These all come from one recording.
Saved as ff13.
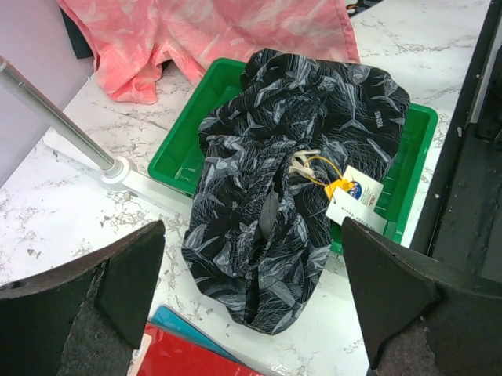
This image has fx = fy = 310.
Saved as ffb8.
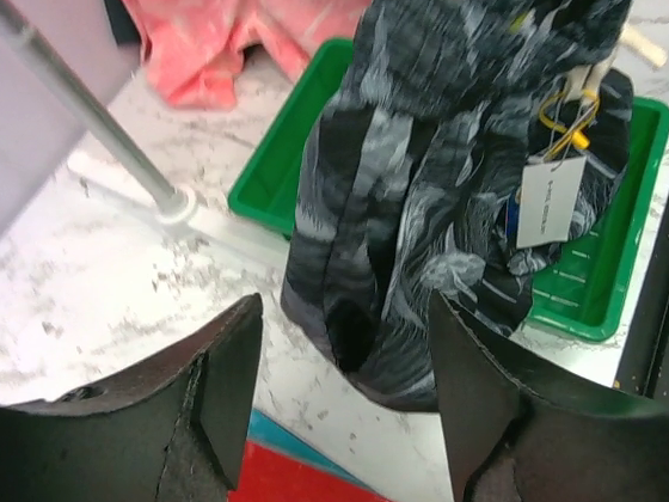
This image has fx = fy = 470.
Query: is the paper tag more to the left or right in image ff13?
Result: Right
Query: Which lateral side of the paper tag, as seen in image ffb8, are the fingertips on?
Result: Left
